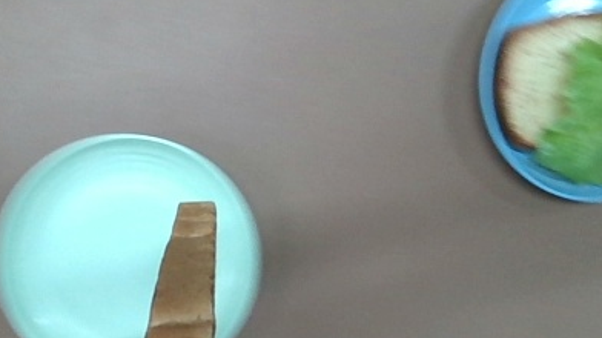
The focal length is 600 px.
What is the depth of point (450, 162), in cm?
49.1
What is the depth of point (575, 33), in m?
0.46
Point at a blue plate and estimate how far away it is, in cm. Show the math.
Location: (83, 223)
Opposite edges: (2, 304), (248, 207)
Apparent span = √((248 − 2)² + (304 − 207)²) = 264 px
Physical span ≈ 20.5 cm
Depth = focal length × physical span ÷ apparent span = 600 × 20.5 ÷ 264 = 46.6 cm
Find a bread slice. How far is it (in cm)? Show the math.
Location: (532, 66)
Opposite edges: (504, 127), (566, 16)
Apparent span = √((566 − 504)² + (127 − 16)²) = 127 px
Physical span ≈ 9.8 cm
Depth = focal length × physical span ÷ apparent span = 600 × 9.8 ÷ 127 = 46.3 cm
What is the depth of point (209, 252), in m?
0.18
